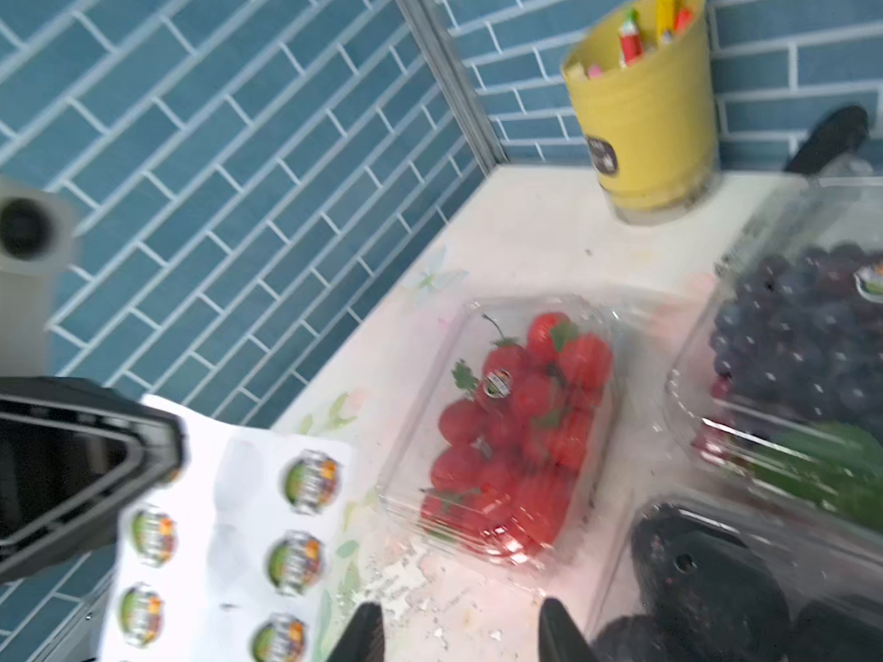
The side of the gripper that the round sticker at pixel column 142, row 603 is on is the left.
The forward offset of the sticker sheet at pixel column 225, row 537 from the gripper's fingertips along the gripper's pointing direction is 0.04 m.
The separation between the fingertips and the strawberry fruit box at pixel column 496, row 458 measures 0.24 m.
Counting only the direction the gripper points, the round sticker at pixel column 142, row 603 is ahead of the jaw tips by 0.04 m.
To bring the tool in line with the sticker sheet, nudge it left.
